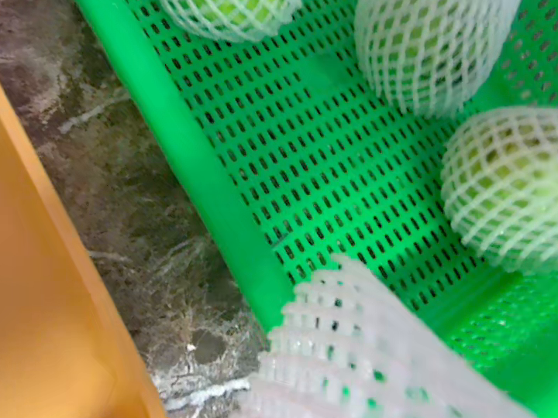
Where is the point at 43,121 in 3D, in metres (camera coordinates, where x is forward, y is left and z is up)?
(0.273, 0.121, 0.040)

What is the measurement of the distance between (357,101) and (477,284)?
121 millimetres

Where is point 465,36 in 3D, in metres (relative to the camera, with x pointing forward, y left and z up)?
(0.267, -0.092, 0.078)

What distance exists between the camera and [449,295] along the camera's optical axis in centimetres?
28.6

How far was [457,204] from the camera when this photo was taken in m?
0.269

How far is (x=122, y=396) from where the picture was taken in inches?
8.96

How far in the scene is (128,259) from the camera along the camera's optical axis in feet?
0.846

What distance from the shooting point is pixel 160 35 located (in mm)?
302

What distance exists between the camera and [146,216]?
268mm

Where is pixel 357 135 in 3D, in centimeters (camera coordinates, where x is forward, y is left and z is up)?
(31.2, -4.6, 3.9)

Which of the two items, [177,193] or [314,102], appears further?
[314,102]

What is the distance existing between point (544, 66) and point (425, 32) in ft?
0.325

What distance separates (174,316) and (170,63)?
132 mm

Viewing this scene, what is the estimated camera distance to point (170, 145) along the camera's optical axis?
176 millimetres

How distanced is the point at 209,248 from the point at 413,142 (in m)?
0.137

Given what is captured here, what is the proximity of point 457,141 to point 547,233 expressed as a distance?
0.226ft

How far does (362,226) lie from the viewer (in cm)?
28.8

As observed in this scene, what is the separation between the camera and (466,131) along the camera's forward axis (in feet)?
0.924

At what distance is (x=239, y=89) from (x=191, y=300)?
0.380 ft
